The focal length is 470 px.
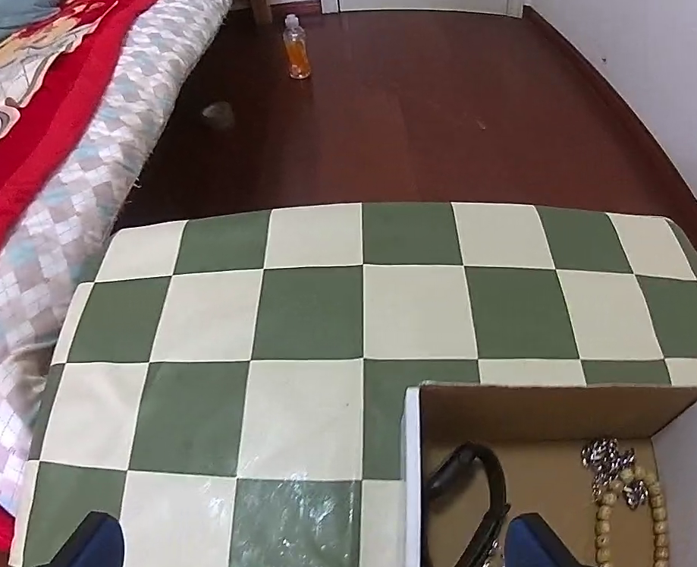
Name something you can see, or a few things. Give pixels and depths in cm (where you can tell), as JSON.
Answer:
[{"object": "wooden bead bracelet", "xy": [660, 532]}, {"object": "green-and-cream checkered table", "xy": [309, 321], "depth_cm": 32.2}, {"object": "cardboard box", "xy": [559, 408], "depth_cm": 22.2}, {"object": "silver chain", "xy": [608, 465]}]

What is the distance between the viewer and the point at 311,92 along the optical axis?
1417 millimetres

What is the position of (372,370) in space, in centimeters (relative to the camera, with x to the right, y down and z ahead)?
(1.6, 5.5, 29.6)

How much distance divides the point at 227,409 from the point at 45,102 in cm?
57.1

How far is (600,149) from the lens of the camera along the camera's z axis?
1.220 metres

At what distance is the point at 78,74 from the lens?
0.583m

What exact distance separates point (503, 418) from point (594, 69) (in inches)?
67.36

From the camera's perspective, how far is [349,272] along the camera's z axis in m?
0.349

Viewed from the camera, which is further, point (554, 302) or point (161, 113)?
point (161, 113)

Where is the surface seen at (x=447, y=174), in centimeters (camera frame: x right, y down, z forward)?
(24.4, -27.6, 112.5)

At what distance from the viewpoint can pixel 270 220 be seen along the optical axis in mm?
388

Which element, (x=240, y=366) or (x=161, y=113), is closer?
(x=240, y=366)

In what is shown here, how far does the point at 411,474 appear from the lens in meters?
0.184

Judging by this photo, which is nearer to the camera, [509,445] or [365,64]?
[509,445]

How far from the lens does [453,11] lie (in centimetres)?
196.3

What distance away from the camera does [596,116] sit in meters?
1.344

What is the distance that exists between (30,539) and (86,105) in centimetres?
54.7

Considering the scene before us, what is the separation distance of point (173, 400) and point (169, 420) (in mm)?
15
